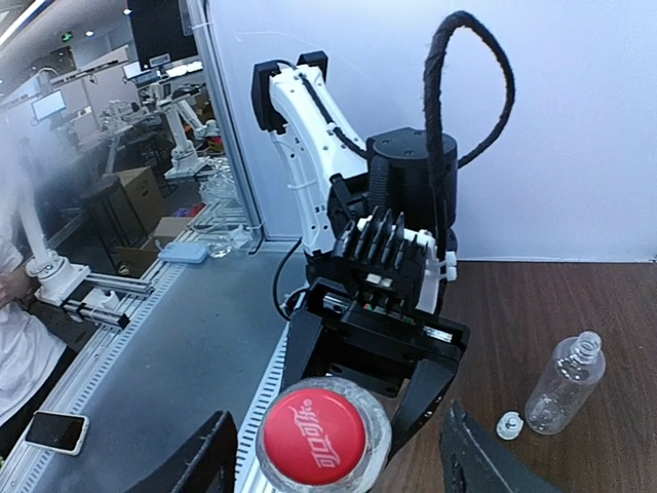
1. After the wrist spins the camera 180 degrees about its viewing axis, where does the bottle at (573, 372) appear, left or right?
left
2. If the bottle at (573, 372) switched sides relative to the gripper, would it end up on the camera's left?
yes
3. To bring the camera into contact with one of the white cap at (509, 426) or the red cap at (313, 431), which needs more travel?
the white cap
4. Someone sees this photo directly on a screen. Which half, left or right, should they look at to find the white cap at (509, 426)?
right
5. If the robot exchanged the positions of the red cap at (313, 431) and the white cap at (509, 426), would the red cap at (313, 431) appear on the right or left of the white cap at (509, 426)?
right
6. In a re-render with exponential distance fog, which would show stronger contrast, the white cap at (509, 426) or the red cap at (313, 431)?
the red cap
